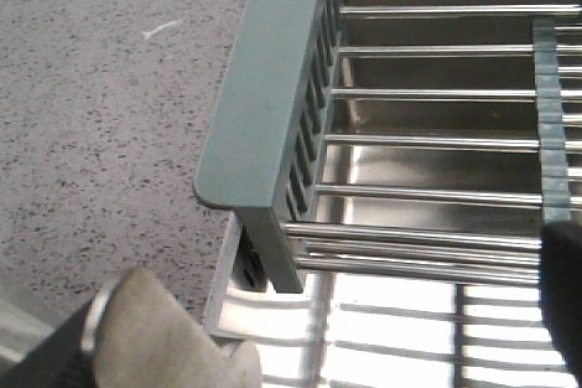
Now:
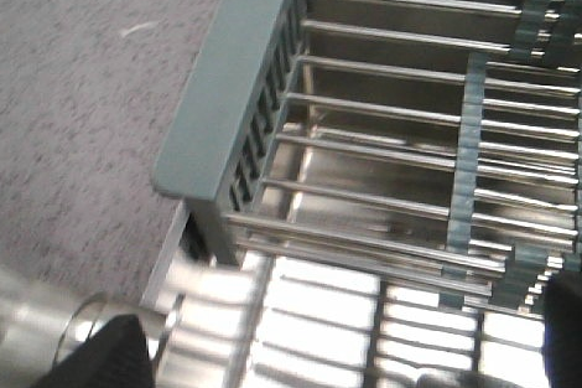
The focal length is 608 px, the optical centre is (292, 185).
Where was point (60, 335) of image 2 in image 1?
out of view
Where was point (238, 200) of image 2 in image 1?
[294, 209]
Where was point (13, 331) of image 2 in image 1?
out of view
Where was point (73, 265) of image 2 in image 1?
hidden
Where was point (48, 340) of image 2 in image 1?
out of view
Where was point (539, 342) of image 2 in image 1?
out of view
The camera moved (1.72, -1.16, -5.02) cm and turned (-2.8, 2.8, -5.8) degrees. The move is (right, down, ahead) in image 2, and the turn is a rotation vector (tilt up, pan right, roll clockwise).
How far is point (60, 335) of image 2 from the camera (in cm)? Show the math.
Match in image 1: out of view, so can't triangulate
Depth by eye ≈ 20.9 cm
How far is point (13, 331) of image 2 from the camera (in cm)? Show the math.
Match in image 1: out of view, so can't triangulate
Depth by eye ≈ 20.3 cm
